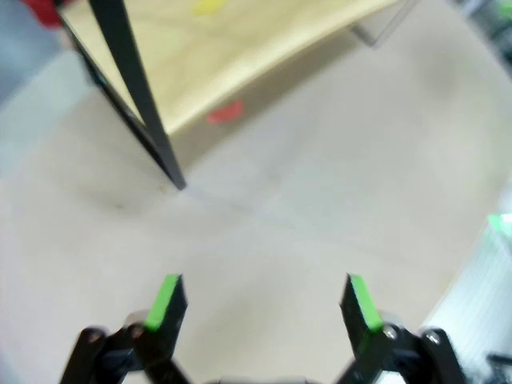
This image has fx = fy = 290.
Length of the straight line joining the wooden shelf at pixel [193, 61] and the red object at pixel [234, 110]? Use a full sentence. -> The wooden shelf at pixel [193, 61] and the red object at pixel [234, 110] are 6.8 inches apart.
